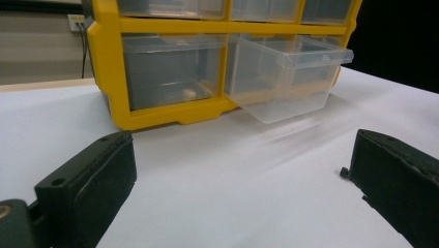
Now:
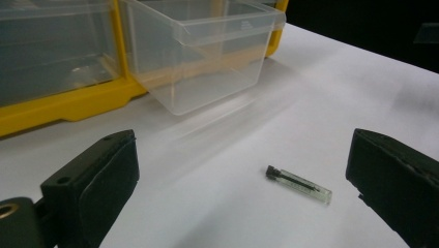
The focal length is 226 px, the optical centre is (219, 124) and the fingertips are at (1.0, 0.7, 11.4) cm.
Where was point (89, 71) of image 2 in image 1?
[192, 91]
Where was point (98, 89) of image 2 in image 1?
[202, 102]
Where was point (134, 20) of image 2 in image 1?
[238, 54]
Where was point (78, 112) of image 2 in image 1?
[188, 117]
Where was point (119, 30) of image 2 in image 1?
[222, 62]
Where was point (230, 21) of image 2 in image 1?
[315, 54]
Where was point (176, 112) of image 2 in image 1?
[265, 121]
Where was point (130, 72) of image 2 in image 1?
[225, 93]
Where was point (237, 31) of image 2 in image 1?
[319, 61]
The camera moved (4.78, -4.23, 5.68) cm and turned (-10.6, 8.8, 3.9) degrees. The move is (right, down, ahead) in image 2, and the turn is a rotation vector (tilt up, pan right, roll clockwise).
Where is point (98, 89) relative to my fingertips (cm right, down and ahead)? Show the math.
In image 1: (202, 102)
Lens distortion: small
Without the rotation = (202, 102) rotated by (10.6, -8.8, -3.9) degrees = (162, 60)
Disparity in x = 162 − 98 = 64 px
Pixels from centre = 162 − 219 = -57 px
Depth = (focal length × move right − pixels from centre × move ahead) ÷ disparity = (226 × 4.78 − (-57) × 5.68) ÷ 64 = (1080.28 − (-323.76)) ÷ 64 = 1404.04 ÷ 64 = 21.9 cm
Right of the camera = (x − centre x) × depth ÷ focal length = (98 − 219) × 21.9 ÷ 226 = -11.7 cm
Down from the camera = (y − centre y) × depth ÷ focal length = (89 − 124) × 21.9 ÷ 226 = -3.4 cm
From the fingertips = (right, down, depth) − fingertips = (-11.7, -3.4, 21.9) − (1.0, 0.7, 11.4) = (-12.7, -4.1, 10.5) cm
Between the fingers? no
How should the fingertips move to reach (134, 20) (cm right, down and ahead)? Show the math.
In image 1: (238, 54)
Lens distortion: small
Without the rotation = (238, 54) rotated by (10.6, -8.8, -3.9) degrees = (197, 5)
Disparity in x = 197 − 134 = 63 px
Pixels from centre = 197 − 219 = -22 px
Depth = (focal length × move right − pixels from centre × move ahead) ÷ disparity = (226 × 4.78 − (-22) × 5.68) ÷ 63 = (1080.28 − (-124.96)) ÷ 63 = 1205.24 ÷ 63 = 19.1 cm
Right of the camera ≈ -7.3 cm
Down from the camera ≈ -8.9 cm
From the fingertips = (right, down, depth) − fingertips = (-7.3, -8.9, 19.1) − (1.0, 0.7, 11.4) = (-8.3, -9.6, 7.7) cm
Between the fingers? no
